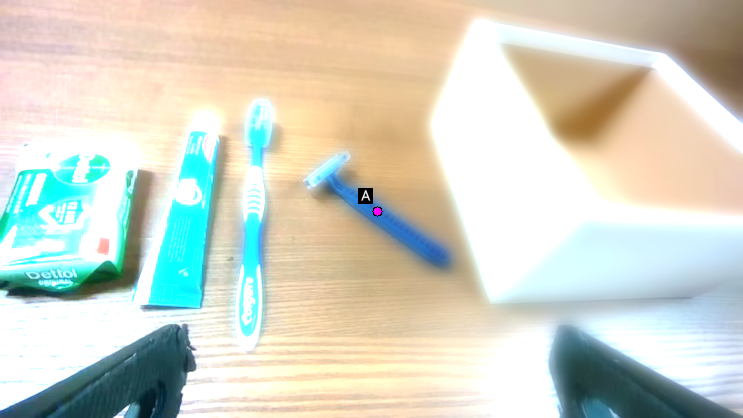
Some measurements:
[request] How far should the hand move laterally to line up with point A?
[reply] right 0.4 centimeters
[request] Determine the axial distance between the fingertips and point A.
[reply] about 17.1 centimeters
